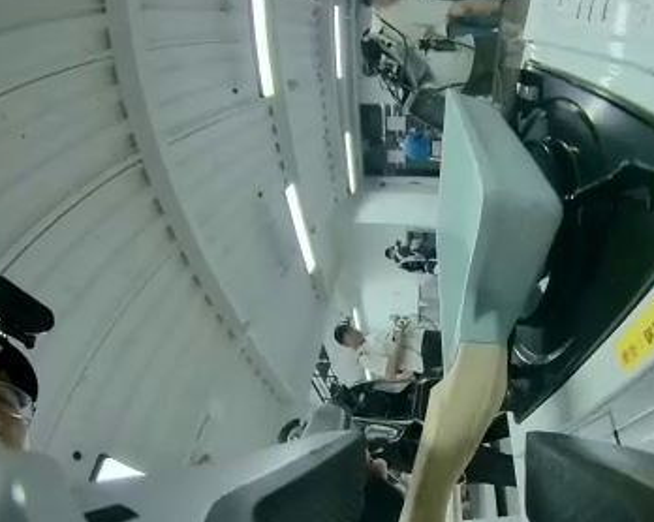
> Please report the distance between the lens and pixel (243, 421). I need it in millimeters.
About 3185 mm
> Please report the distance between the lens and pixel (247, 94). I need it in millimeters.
About 3214 mm
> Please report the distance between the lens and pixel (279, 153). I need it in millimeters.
About 4060 mm
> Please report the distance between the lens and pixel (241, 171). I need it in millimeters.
About 3326 mm
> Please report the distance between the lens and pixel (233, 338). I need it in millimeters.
About 3222 mm
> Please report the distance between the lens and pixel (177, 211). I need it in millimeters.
About 2309 mm
